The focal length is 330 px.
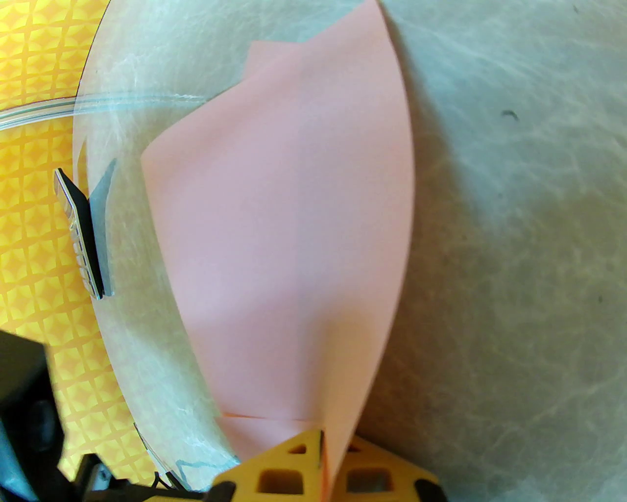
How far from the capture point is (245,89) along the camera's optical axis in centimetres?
8.0

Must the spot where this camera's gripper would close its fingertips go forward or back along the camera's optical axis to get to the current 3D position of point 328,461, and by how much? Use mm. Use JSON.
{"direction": "back", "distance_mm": 20}

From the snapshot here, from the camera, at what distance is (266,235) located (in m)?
0.084

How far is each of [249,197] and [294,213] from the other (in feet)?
0.057

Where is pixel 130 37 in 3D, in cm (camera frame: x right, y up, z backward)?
(-13.7, 16.8, -15.5)

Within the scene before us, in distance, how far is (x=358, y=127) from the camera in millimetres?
60

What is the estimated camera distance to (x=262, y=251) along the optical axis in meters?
0.086

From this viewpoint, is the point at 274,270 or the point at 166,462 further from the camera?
the point at 166,462

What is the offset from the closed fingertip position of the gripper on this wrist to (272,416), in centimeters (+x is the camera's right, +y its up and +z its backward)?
(-2.0, -0.4, -2.0)

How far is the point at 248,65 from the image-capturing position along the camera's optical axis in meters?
0.079

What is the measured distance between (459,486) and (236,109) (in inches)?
4.63

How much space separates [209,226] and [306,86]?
0.056 metres

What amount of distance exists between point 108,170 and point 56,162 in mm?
497

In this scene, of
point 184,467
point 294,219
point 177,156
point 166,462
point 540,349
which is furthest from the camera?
point 166,462

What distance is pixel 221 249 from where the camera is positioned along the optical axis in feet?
0.331

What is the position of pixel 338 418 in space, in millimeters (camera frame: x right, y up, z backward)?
(5, -41, -85)

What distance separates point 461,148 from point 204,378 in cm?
14.8

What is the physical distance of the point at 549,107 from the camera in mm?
36

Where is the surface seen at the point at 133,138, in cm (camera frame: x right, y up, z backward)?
(-11.0, 7.9, -15.8)

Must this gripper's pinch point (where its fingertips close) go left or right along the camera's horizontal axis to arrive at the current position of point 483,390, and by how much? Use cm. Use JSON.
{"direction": "right", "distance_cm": 3.0}

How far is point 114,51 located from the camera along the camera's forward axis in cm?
18.9

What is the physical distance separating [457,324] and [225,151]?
7.7 centimetres

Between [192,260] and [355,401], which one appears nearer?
[355,401]

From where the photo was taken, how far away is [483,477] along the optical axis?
0.189 ft

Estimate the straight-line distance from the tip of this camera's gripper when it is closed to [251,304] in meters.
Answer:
0.046

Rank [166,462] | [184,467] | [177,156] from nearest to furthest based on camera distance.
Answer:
[177,156] < [184,467] < [166,462]
